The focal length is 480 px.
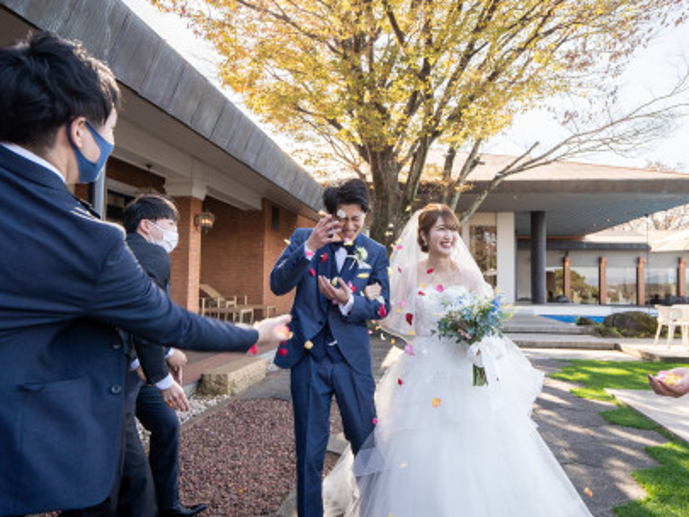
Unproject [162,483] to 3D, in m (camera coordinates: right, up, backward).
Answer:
(-1.15, -1.44, -3.18)

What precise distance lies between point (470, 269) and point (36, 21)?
3.98 metres

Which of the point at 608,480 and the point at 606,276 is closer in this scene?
the point at 608,480

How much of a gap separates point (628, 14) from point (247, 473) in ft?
28.0

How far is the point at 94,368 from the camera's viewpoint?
1.36 meters

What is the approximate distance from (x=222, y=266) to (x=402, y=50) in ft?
34.0

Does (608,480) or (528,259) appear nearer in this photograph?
(608,480)

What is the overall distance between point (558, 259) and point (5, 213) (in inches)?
1159

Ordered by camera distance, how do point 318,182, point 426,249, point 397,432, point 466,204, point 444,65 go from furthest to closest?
point 466,204 > point 318,182 > point 444,65 > point 426,249 > point 397,432

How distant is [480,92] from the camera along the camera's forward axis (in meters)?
7.73

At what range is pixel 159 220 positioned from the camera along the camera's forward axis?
307 cm

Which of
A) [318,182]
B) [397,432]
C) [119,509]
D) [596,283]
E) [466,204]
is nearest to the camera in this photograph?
[119,509]

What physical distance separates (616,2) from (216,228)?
40.2 ft

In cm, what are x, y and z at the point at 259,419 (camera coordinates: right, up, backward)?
(-92, -177, -541)

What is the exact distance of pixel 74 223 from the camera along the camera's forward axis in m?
1.19

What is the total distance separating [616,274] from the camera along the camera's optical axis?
27.3 metres

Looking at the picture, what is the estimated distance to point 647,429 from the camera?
509cm

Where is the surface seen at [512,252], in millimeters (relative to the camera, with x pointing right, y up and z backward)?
(7246, 269, -20207)

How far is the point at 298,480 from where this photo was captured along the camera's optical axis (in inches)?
100

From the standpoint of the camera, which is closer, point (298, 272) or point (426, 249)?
point (298, 272)

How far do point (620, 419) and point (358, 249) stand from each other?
14.4 ft

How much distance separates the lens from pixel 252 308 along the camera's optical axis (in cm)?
1398

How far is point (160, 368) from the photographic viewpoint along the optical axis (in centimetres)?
271
